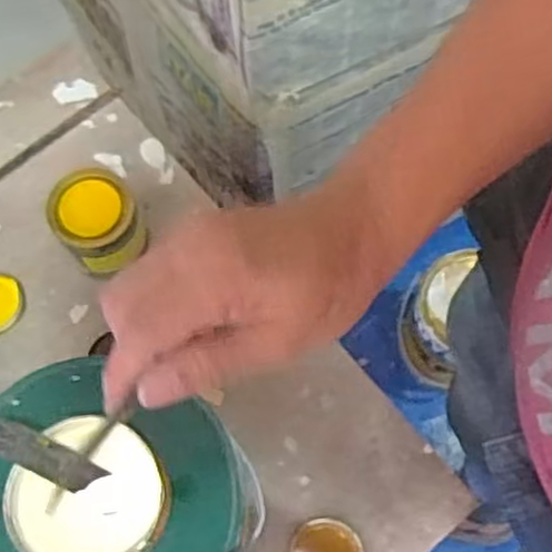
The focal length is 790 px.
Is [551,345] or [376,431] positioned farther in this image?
[376,431]

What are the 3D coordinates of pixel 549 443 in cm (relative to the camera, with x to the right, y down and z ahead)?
(12.1, 7.4, 34.4)

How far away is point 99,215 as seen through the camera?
666mm

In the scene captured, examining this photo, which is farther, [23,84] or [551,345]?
[23,84]

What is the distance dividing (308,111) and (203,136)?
0.592 feet

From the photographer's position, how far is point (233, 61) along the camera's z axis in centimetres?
77.0

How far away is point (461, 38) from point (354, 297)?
11.9 centimetres

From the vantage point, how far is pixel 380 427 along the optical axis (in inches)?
26.26

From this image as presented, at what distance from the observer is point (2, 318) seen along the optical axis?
70.4 centimetres

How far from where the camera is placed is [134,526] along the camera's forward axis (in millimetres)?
427

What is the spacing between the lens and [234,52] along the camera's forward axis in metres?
0.749

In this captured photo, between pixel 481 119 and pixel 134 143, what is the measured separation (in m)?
0.483

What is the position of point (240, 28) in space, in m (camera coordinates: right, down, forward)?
(-0.031, -0.216, 0.705)

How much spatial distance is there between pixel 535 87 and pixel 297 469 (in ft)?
1.326

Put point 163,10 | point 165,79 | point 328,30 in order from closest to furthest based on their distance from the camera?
1. point 328,30
2. point 163,10
3. point 165,79

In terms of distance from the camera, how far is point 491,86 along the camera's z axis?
34.5 cm

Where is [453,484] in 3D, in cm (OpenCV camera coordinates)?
(14.8, 17.4, 64.7)

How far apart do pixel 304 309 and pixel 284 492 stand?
0.343m

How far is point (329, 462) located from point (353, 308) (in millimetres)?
329

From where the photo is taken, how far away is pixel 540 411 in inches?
13.65

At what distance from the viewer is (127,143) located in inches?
30.42

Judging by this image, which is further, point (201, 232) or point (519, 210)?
point (519, 210)

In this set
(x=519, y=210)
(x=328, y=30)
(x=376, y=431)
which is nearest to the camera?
(x=519, y=210)
